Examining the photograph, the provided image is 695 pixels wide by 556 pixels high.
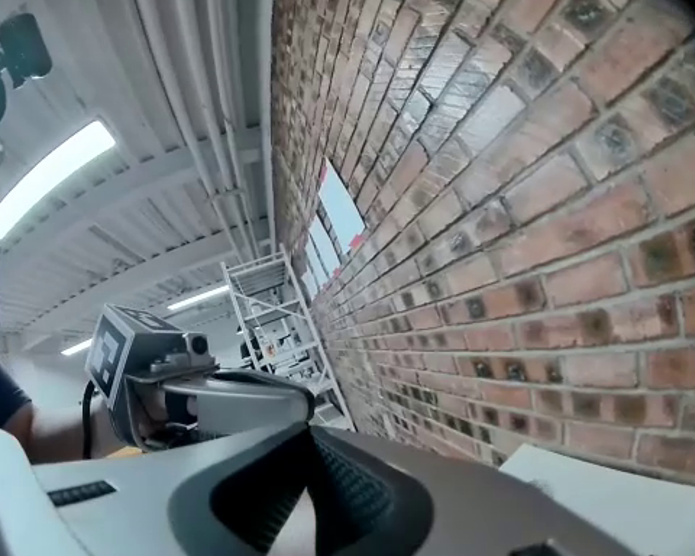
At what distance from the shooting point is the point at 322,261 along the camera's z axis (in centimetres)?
115.8

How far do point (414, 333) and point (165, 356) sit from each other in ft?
1.902

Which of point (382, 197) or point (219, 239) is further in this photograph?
point (219, 239)

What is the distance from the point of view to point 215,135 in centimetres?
119.2

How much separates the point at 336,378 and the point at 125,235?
293.4 centimetres

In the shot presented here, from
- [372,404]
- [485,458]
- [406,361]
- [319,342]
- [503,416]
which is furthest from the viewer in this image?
[319,342]

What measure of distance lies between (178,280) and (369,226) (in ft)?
13.183

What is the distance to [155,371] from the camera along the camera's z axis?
4.36 inches

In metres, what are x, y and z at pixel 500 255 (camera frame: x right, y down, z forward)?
(0.242, -0.040, 0.323)

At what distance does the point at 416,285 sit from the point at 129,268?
3776mm

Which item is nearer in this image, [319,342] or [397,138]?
[397,138]

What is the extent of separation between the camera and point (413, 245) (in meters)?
0.506

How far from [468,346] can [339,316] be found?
2.678 feet

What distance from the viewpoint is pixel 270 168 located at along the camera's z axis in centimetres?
158.5

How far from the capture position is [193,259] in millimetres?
2667

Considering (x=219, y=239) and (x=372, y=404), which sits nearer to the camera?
(x=372, y=404)

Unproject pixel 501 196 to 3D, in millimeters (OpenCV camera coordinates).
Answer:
(227, -123, 293)

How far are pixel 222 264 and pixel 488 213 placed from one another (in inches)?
76.63

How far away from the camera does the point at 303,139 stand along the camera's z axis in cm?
85.2

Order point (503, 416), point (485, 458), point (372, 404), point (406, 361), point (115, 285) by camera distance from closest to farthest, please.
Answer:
point (503, 416) → point (485, 458) → point (406, 361) → point (372, 404) → point (115, 285)

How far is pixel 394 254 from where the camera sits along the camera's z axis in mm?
584

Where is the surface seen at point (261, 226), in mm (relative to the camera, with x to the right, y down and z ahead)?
(-1213, -766, 2973)

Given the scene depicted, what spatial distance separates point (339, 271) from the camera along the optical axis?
3.211 ft
